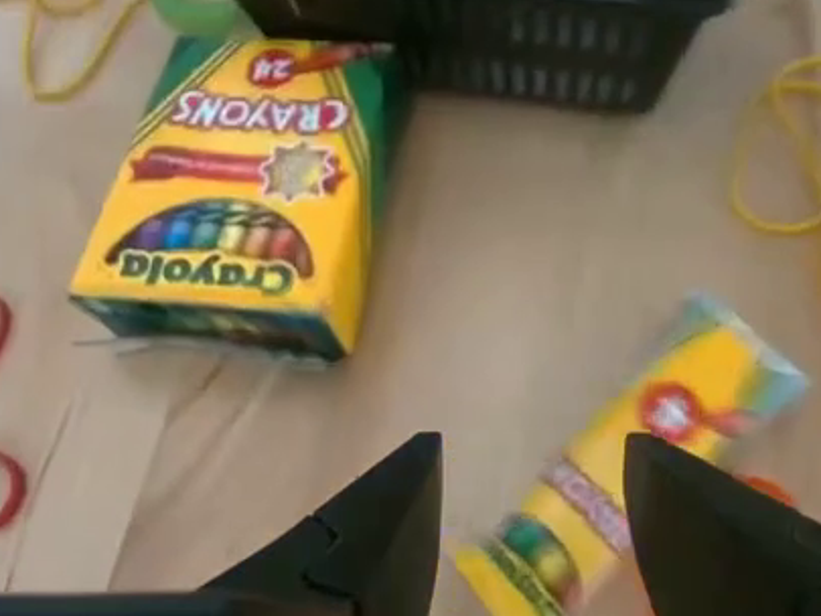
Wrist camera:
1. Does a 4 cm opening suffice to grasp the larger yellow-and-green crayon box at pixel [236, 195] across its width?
nope
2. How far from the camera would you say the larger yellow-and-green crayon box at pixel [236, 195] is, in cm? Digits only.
18.6
